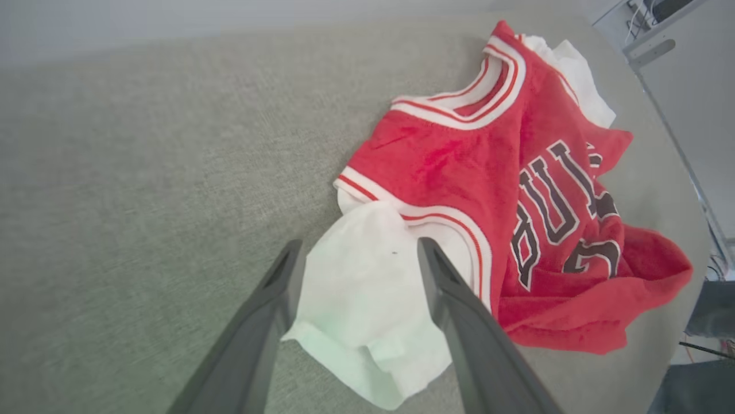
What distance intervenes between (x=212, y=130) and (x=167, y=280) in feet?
0.322

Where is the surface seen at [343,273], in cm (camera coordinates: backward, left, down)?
(-15.0, 1.3, 2.9)

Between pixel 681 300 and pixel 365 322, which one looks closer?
pixel 365 322

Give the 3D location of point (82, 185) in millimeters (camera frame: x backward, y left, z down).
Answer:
(-146, 155, -19)

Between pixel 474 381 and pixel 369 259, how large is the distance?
0.318ft

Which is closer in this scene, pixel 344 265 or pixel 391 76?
pixel 344 265

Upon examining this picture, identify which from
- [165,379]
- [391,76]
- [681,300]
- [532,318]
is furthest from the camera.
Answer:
[681,300]

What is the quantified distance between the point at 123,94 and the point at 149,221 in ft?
0.298

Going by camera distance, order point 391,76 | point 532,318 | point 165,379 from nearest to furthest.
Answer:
point 165,379 → point 532,318 → point 391,76

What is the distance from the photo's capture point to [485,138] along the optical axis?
0.780 ft

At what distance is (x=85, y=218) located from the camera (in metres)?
0.140

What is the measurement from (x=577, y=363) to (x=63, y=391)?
0.357 m

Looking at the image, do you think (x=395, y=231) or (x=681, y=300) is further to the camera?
(x=681, y=300)

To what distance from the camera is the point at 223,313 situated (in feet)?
0.488

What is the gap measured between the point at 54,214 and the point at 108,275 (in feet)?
0.143

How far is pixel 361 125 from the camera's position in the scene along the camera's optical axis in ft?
0.751

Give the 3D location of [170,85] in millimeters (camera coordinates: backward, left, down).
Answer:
(-184, 133, -90)

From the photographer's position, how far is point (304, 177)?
193mm

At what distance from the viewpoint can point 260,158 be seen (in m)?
0.186

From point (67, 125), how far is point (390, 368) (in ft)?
0.754

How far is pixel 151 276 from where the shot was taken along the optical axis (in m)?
0.143

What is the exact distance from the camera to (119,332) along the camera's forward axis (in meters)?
0.131

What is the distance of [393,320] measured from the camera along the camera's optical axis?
0.505ft
